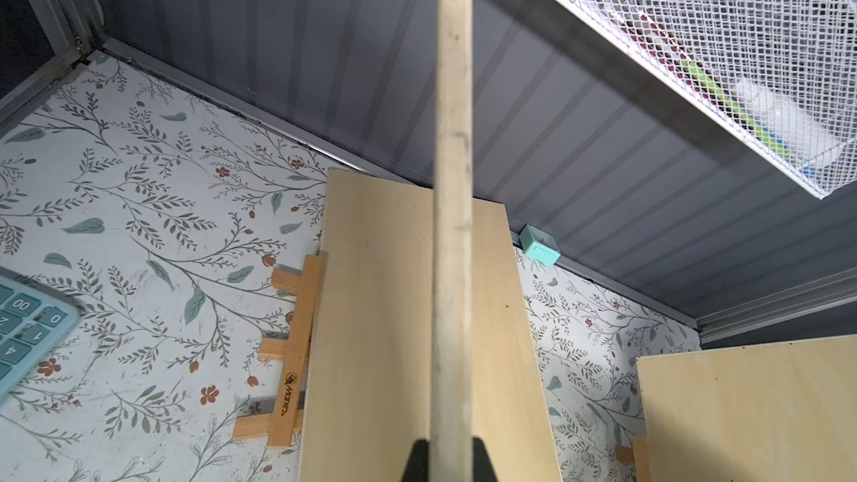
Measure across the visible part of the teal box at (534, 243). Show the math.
True span ≈ 7.5 cm
Endpoints: (519, 236), (560, 255)
Span in pixels = √((560 − 519)² + (255 − 236)²) = 45 px
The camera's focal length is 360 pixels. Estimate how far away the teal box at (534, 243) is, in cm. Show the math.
Depth = focal length × true span / span in pixels = 360 × 7.5 / 45 = 60.0 cm
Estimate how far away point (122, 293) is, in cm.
35.9
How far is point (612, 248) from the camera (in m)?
0.653
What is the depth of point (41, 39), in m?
0.439
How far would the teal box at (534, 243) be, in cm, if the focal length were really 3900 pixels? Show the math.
Depth = focal length × true span / span in pixels = 3900 × 7.5 / 45 = 650.0 cm
